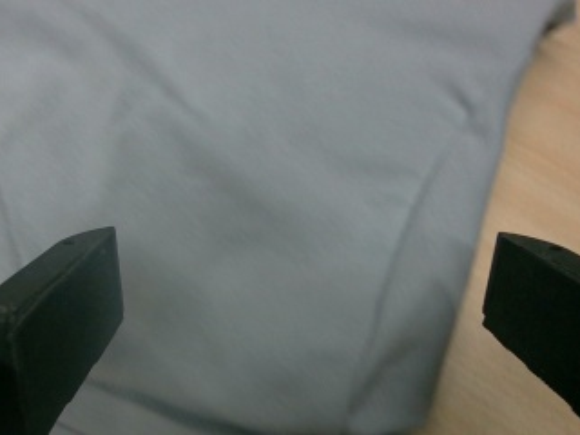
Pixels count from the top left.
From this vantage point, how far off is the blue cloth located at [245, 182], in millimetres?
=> 123 millimetres.
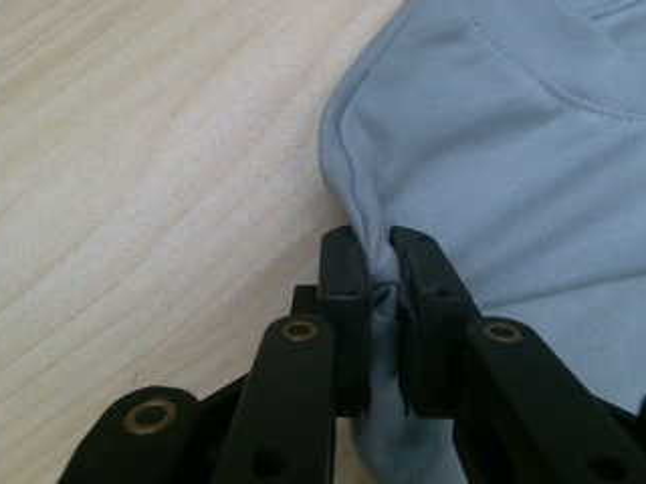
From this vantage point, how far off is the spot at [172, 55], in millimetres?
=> 128 millimetres.
